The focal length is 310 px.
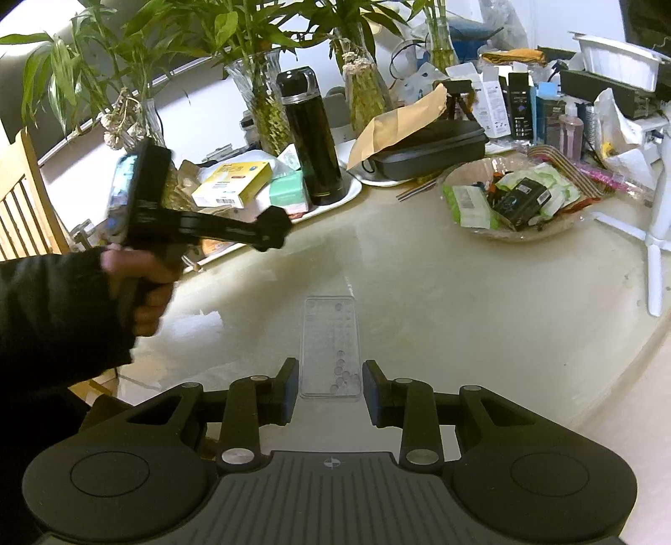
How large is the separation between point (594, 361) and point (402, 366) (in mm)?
194

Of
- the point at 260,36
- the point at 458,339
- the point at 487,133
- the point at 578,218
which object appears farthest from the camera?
the point at 487,133

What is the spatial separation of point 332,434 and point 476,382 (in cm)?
13.2

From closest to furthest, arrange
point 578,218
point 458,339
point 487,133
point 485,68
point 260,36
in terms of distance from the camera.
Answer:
point 458,339
point 578,218
point 260,36
point 485,68
point 487,133

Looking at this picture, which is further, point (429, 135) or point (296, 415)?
point (429, 135)

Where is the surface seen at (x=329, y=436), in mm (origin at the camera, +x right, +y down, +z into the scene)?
(-2, 123, 246)

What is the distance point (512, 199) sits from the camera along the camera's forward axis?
1.150ft

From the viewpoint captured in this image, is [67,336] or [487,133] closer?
[67,336]

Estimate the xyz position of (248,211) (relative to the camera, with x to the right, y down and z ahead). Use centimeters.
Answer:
(-13.9, -13.3, 49.6)

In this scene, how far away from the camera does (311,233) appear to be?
0.482m

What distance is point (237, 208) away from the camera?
48.8 centimetres

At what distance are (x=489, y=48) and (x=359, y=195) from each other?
796 mm

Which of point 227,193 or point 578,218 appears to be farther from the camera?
point 227,193

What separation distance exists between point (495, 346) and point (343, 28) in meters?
0.644

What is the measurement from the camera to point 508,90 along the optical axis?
48.0 centimetres

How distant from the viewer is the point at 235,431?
66mm

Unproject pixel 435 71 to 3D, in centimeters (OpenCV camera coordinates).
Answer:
(24.8, -52.8, 58.7)

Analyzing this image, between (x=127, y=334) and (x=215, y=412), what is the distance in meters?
0.212

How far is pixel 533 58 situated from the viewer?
0.523 m

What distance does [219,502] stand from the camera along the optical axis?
0.041 metres

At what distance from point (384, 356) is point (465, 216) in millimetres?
211

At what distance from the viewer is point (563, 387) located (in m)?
0.211

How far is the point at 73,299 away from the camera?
0.658 ft
